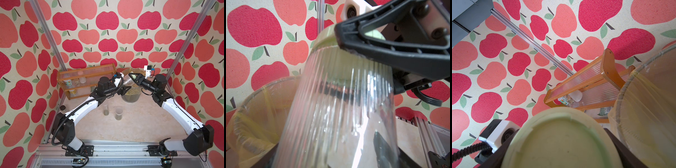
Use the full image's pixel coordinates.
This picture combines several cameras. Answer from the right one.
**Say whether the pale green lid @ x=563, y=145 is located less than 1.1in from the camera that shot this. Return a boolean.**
False

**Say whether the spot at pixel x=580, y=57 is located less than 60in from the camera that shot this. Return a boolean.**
True

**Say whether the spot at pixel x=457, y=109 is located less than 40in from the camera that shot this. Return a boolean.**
True

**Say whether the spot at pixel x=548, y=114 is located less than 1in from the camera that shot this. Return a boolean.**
False

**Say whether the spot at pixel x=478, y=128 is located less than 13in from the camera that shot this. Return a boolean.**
False

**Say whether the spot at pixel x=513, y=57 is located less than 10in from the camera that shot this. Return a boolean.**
False

